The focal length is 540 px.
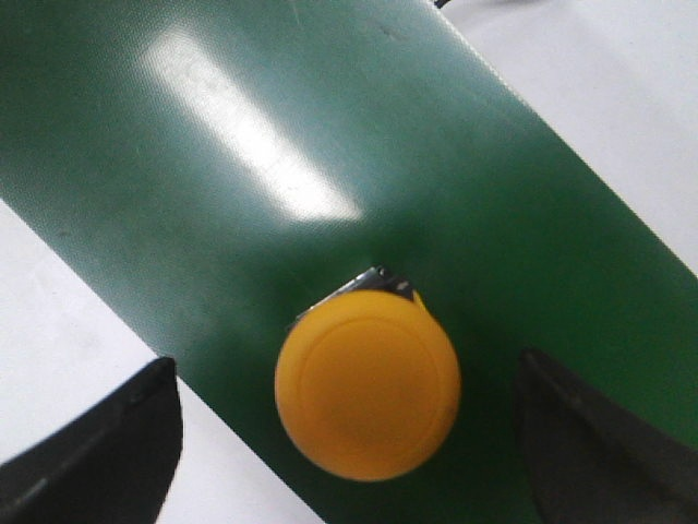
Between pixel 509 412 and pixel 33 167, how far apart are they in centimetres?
16.5

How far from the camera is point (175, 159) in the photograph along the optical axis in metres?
0.18

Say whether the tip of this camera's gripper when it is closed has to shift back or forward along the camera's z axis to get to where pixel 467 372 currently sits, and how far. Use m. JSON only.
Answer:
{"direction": "forward", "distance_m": 0.064}

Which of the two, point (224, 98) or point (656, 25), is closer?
point (224, 98)

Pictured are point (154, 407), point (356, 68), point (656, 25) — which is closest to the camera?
point (154, 407)

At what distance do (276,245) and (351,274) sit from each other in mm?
27

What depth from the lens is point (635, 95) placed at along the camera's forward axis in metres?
0.25

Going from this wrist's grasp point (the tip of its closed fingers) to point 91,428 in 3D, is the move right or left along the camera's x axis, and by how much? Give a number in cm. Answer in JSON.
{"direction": "left", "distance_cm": 4.2}

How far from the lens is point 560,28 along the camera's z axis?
25.0 centimetres

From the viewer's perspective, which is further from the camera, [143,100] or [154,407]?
[143,100]

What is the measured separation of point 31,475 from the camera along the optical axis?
0.07 m

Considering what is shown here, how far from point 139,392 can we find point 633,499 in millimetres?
77

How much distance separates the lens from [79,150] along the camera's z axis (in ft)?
0.59

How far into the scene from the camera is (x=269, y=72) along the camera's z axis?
0.18 meters

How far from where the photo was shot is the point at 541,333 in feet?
0.59

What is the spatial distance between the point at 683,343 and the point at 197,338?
162 mm

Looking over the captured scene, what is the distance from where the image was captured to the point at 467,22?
0.25 m

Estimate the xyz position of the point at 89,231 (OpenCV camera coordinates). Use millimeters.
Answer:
(-85, -6, 180)

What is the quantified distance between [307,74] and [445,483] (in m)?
0.14

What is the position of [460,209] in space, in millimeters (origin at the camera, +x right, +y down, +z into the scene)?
(38, -13, 178)

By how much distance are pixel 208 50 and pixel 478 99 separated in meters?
0.09

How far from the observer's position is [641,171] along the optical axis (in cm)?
25.2

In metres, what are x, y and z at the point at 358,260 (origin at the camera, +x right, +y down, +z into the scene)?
(0.004, 0.004, 0.179)

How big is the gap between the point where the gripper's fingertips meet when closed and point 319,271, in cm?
6.8

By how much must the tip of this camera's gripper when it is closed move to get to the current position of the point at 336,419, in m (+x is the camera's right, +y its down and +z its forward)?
(-0.005, 0.006, 0.005)

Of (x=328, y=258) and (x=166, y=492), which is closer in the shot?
(x=166, y=492)

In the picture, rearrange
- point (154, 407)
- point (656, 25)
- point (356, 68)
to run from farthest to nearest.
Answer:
1. point (656, 25)
2. point (356, 68)
3. point (154, 407)
